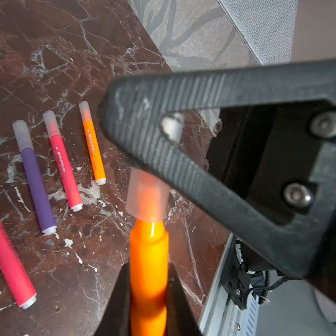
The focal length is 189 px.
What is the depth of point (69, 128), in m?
0.290
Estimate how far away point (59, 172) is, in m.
0.248
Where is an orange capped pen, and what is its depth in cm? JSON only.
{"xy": [93, 148], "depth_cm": 28.7}
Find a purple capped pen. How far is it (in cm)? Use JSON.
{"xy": [34, 186], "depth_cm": 21.9}
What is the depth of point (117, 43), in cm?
46.2
